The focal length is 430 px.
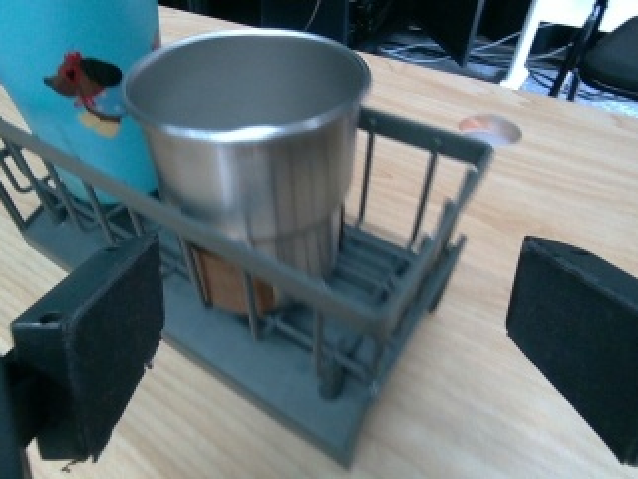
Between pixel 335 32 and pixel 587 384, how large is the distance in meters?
1.622

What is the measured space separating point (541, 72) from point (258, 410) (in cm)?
200.3

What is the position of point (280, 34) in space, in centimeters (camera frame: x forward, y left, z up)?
(16.3, 1.5, 7.7)

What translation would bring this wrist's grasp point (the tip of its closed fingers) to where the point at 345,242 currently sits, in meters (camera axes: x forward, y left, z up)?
(0.099, -0.011, 0.007)

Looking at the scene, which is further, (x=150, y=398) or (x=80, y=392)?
(x=150, y=398)

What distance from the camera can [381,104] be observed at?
390mm

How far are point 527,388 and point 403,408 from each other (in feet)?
0.193

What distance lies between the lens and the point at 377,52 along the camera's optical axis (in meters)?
1.951

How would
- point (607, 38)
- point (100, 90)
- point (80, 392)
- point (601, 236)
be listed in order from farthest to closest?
point (607, 38)
point (601, 236)
point (100, 90)
point (80, 392)

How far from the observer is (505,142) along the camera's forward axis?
35.1cm

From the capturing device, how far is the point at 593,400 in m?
0.073

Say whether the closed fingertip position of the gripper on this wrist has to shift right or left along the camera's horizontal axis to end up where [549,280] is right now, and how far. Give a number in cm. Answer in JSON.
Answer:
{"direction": "right", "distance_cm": 4.0}

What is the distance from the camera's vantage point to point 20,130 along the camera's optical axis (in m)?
0.164

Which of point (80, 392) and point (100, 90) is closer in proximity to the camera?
point (80, 392)

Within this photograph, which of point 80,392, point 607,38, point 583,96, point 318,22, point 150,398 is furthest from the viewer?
point 583,96

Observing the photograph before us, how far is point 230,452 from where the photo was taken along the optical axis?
17.7cm

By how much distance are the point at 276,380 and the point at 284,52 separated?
0.433ft

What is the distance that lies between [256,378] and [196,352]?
0.105 feet

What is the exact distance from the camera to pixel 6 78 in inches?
6.49

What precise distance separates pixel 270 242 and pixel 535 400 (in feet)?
0.478

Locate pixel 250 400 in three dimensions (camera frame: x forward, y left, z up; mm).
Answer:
(189, 31, -71)

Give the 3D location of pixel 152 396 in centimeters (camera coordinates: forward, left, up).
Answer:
(19.3, 7.6, -7.2)

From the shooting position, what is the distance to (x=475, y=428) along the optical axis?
0.190 m

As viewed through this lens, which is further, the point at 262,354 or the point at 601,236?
the point at 601,236

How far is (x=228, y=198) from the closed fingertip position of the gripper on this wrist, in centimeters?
3.8

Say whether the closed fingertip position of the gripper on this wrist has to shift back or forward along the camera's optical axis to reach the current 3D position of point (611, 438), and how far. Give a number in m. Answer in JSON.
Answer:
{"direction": "back", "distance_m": 0.043}

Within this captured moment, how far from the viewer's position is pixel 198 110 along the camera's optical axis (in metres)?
0.152
